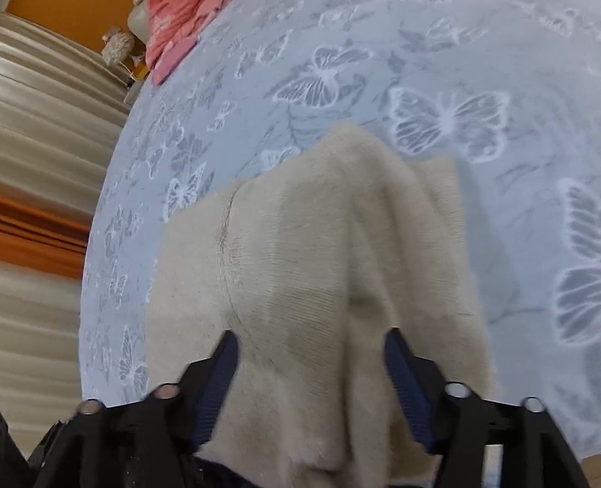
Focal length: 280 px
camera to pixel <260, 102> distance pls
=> 0.362 m.
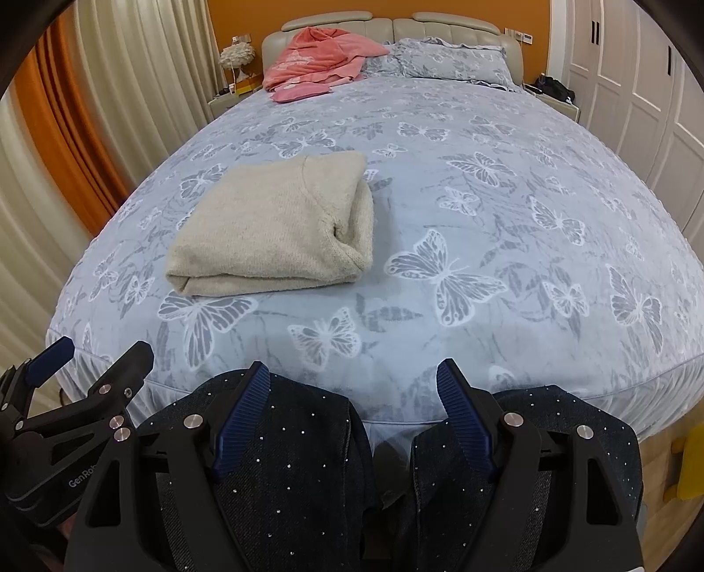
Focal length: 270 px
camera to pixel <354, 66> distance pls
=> 1.044 m.
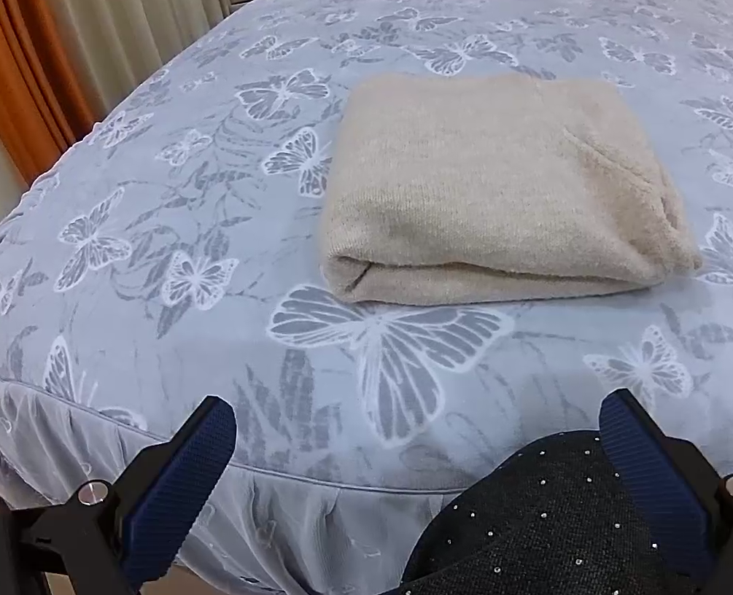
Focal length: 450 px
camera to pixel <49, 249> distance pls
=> 0.411 m.
